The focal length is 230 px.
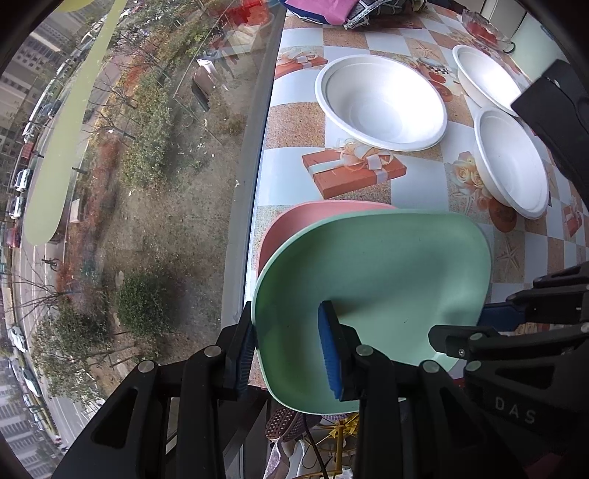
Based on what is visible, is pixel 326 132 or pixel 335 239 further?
pixel 326 132

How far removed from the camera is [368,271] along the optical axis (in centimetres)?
11.5

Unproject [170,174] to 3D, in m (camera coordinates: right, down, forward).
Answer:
(-0.488, -0.310, 0.803)

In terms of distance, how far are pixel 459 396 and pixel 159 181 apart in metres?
1.02

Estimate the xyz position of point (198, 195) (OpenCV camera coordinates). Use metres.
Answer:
(-0.336, -0.200, 0.778)

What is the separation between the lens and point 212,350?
73mm

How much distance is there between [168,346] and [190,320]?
17.8 cm

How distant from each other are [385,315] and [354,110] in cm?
23.1

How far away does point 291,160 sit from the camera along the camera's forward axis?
0.24 m

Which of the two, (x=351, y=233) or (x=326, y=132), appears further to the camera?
(x=326, y=132)

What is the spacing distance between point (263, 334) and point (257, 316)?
0.01m

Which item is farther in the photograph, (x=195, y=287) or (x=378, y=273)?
(x=195, y=287)

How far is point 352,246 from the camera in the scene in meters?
0.11

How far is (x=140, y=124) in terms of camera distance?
0.86 m

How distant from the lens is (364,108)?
0.748ft

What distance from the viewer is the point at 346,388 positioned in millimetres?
63

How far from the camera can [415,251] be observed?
11.4 centimetres

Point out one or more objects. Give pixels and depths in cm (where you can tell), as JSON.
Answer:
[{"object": "pink plate", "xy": [294, 224]}, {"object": "window", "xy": [147, 147]}, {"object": "green plate", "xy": [379, 287], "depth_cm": 11.8}, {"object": "glass dish", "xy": [482, 27]}]
